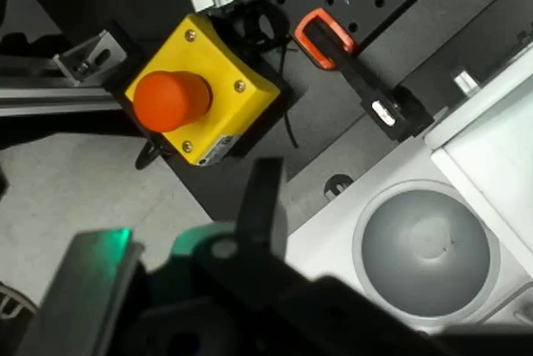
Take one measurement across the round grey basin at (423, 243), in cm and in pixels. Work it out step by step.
Actual size ≈ 16.4 cm
Edges: (375, 198), (470, 312)
Size in the image = √((470 − 375)² + (312 − 198)²) = 148 px
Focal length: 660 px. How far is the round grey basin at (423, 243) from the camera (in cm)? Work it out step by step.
Depth = focal length × actual size ÷ size in the image = 660 × 16.4 ÷ 148 = 73.1 cm
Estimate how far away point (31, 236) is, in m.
1.39
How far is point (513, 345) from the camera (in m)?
0.10
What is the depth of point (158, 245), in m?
1.32
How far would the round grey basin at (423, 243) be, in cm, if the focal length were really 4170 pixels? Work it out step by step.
Depth = focal length × actual size ÷ size in the image = 4170 × 16.4 ÷ 148 = 462.1 cm
